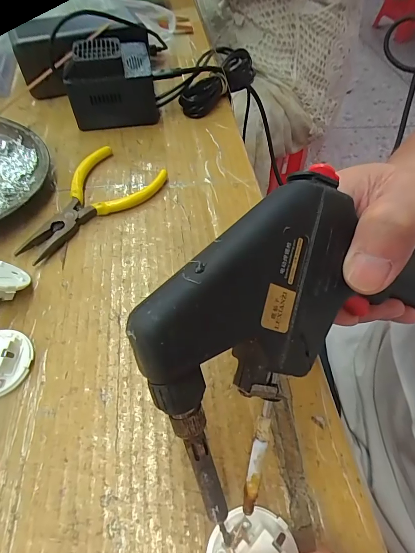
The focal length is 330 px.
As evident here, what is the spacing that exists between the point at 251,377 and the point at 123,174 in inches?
8.34

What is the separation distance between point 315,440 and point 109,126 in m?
0.304

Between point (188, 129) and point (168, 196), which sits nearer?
point (168, 196)

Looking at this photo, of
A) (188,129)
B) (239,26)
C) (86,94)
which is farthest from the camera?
(239,26)

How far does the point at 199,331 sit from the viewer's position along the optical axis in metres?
0.109

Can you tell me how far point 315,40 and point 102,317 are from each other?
73.7 centimetres

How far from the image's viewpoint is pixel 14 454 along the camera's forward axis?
15.7cm

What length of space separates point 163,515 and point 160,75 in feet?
1.155

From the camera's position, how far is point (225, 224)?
25.0 cm

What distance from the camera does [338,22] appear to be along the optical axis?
0.656m

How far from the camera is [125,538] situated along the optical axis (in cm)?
14.2

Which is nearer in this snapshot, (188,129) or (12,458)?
(12,458)

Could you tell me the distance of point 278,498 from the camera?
154mm

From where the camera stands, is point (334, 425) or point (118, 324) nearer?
point (334, 425)

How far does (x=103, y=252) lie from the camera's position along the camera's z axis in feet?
0.750

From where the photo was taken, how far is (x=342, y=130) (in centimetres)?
167.0

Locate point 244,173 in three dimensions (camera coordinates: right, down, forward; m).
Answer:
(0.032, -0.089, 0.281)

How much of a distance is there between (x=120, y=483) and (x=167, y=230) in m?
0.161

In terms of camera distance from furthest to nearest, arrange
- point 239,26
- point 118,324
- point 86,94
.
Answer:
point 239,26 > point 86,94 > point 118,324

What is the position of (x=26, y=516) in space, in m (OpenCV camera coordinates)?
(-0.080, 0.106, 0.144)

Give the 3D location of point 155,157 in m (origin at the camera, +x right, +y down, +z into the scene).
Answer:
(-0.046, -0.106, 0.291)

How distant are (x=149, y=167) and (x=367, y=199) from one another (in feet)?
0.605

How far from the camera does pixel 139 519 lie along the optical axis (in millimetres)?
146
